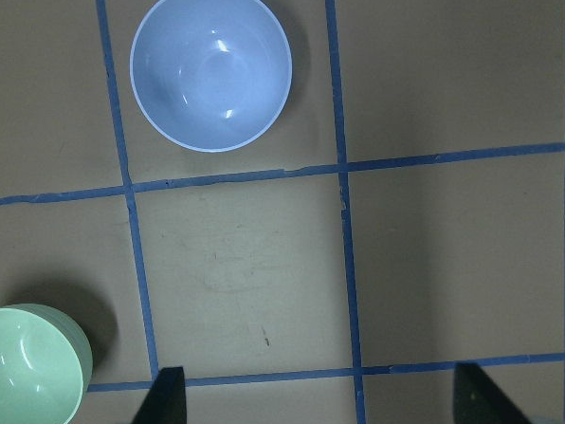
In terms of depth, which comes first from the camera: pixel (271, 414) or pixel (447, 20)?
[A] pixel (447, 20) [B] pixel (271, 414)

A

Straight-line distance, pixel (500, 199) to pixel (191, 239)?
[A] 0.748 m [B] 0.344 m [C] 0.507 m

B

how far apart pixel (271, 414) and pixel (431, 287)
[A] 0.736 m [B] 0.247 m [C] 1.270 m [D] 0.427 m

B

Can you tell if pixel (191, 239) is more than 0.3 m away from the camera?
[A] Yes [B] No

A

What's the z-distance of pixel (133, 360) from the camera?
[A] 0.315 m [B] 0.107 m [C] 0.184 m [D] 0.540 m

D

